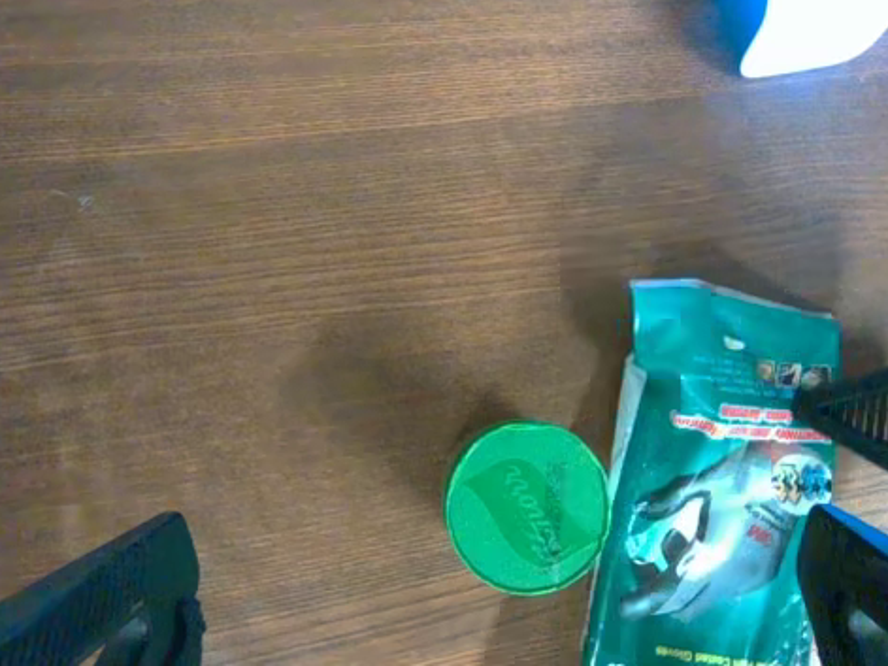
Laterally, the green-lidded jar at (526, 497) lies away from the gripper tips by 11 mm to the right.
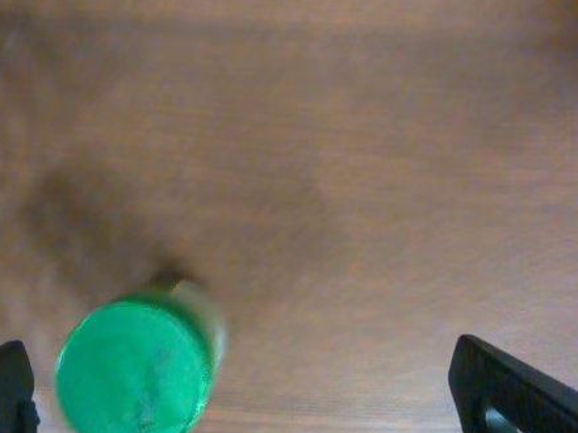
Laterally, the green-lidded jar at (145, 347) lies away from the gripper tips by 40 mm to the left.
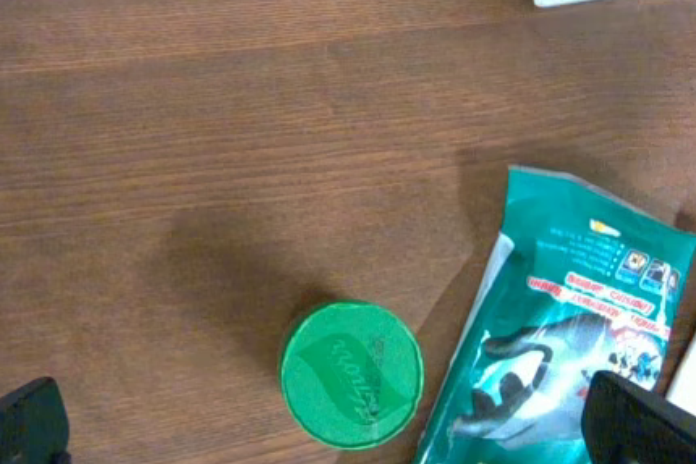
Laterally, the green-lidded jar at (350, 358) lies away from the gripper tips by 11 mm to the right.
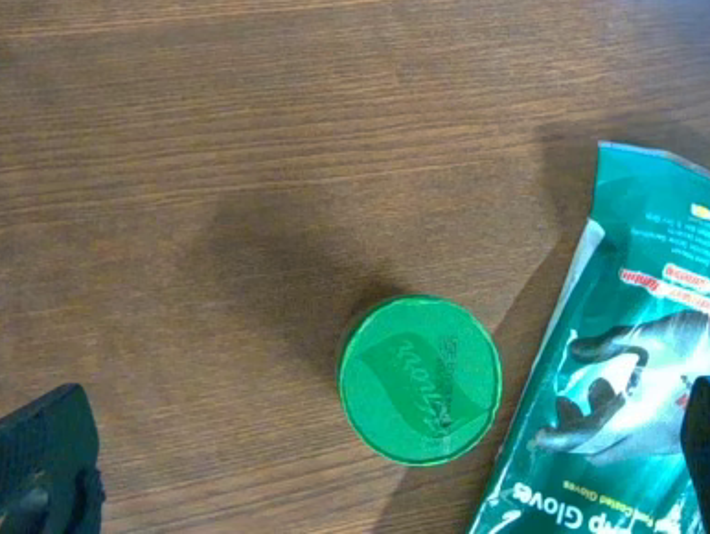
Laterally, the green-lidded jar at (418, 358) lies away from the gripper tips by 11 mm to the right.
